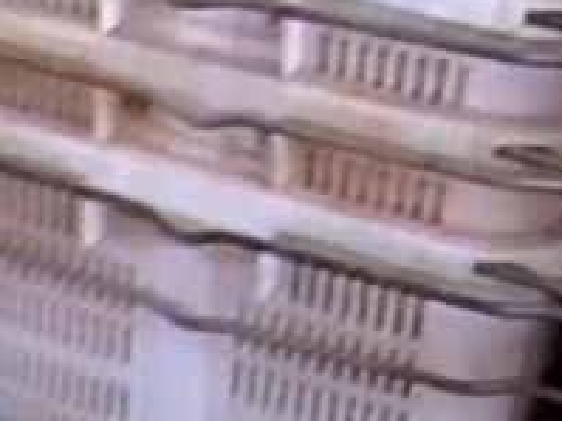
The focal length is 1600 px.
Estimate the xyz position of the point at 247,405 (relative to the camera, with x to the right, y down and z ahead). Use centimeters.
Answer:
(-2.4, 13.4, 110.9)

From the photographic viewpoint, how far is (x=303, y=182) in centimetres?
99.7

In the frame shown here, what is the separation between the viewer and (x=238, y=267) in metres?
1.039

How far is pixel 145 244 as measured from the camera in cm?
105.6

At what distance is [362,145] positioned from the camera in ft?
3.101

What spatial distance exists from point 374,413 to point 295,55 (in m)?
0.265

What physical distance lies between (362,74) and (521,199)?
0.377 feet

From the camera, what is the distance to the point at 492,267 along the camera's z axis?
3.144ft

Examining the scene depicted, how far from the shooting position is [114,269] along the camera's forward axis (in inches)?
42.46

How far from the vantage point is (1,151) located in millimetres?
1048

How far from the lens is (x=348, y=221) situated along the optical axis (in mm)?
979

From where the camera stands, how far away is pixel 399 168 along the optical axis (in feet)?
3.128

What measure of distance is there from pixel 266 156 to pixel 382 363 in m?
0.159

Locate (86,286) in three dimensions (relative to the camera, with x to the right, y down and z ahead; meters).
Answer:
(-0.134, 0.053, 1.100)

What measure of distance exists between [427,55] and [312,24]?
0.223 ft

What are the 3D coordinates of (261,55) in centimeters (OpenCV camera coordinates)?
(-1.2, -9.3, 96.0)

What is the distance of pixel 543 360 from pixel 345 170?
17.2 cm

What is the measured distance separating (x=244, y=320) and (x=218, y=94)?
0.587 feet
